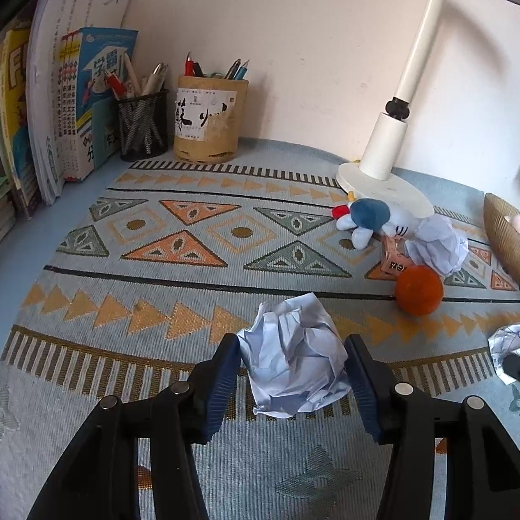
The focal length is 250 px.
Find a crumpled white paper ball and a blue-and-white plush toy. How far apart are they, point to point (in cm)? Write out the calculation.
Crumpled white paper ball: pixel (293, 350), depth ≈ 10.2 cm
Blue-and-white plush toy: pixel (369, 218), depth ≈ 22.1 cm
Difference across the image ≈ 10.9 cm
Depth difference = 22.1 - 10.2 = 11.9 cm
Distance = √(difference across the image² + depth difference²) = √(10.9² + 11.9²) = 16.1 cm
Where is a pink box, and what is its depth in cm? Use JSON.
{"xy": [396, 259], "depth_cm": 20.9}
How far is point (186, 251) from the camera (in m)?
0.18
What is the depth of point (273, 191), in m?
0.28
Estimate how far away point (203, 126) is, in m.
0.26
